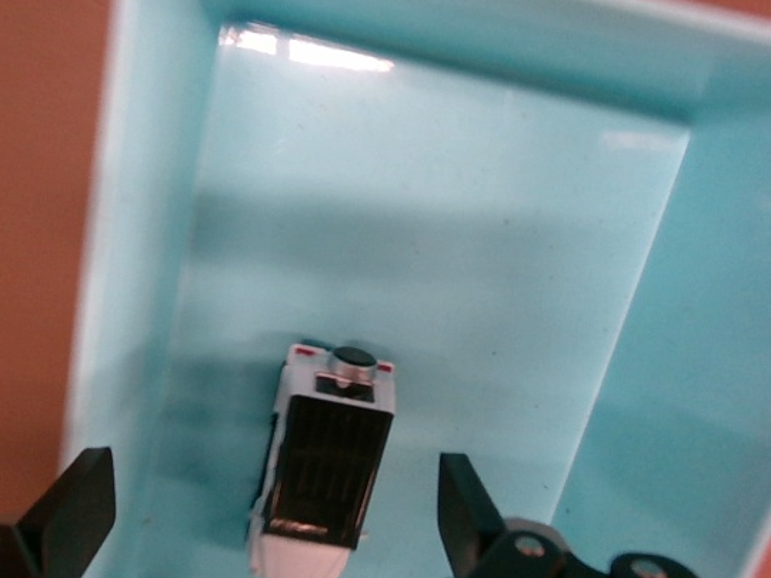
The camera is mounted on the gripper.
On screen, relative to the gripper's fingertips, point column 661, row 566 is lower.
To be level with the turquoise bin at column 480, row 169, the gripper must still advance 3.8 inches.
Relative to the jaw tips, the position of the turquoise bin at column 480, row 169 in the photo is higher.
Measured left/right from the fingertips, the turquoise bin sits 3.3 inches right.
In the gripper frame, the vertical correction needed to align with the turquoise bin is 3.6 inches up.
